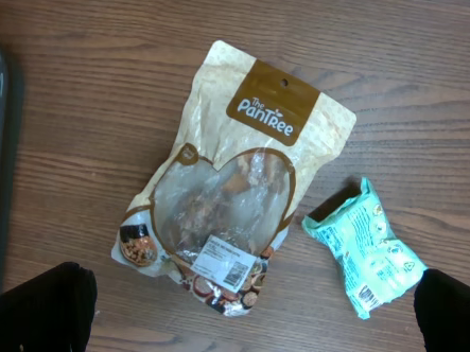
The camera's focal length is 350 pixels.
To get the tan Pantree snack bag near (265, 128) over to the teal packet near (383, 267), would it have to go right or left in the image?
Right
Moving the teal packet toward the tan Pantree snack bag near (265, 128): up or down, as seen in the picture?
Up
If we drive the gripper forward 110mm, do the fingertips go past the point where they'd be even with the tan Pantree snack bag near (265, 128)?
No
